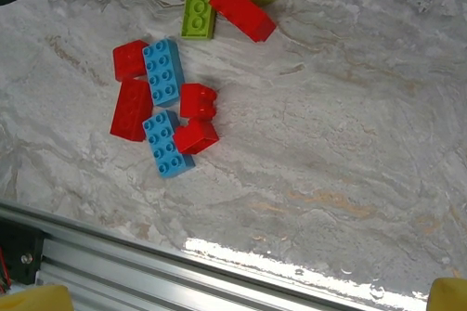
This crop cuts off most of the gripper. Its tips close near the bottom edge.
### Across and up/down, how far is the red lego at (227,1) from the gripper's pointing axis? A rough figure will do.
2 cm left, then 6 cm up.

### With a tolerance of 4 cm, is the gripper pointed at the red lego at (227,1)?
No.

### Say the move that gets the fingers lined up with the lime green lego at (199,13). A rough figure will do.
5 cm left, then 5 cm up.

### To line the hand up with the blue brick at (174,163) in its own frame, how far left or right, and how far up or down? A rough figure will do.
7 cm left, then 8 cm down.

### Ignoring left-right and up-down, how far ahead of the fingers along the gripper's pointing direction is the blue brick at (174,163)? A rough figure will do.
26 cm.

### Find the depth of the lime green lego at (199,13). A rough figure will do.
36 cm.

